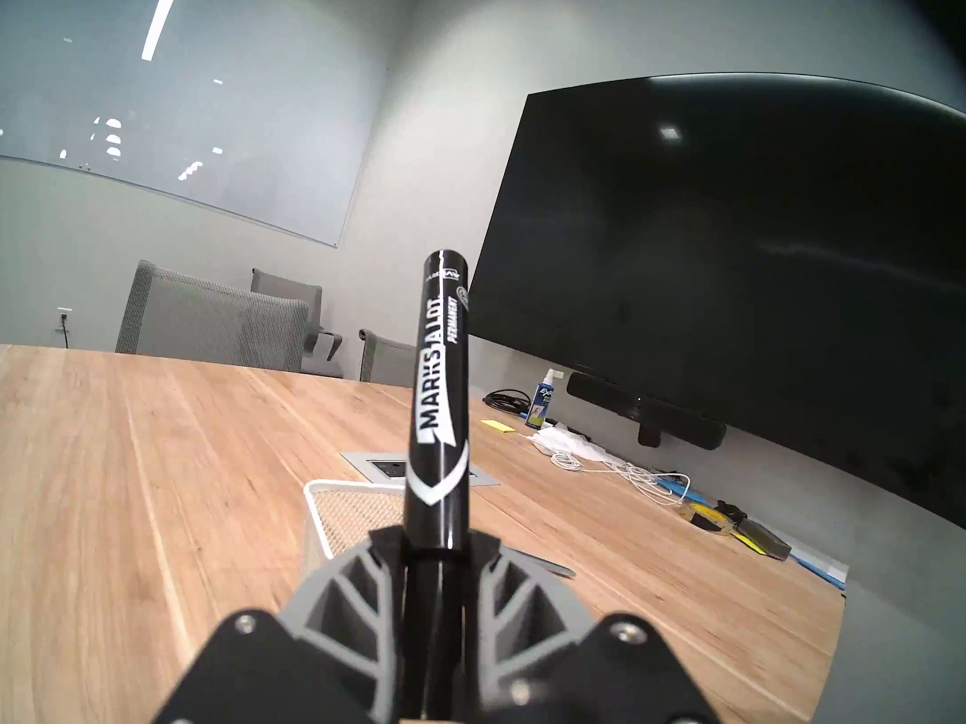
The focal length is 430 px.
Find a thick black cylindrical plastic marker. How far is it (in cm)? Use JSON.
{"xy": [434, 463], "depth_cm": 11.6}
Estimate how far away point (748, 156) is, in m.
0.953
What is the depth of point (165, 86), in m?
1.806
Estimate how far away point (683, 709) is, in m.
0.056
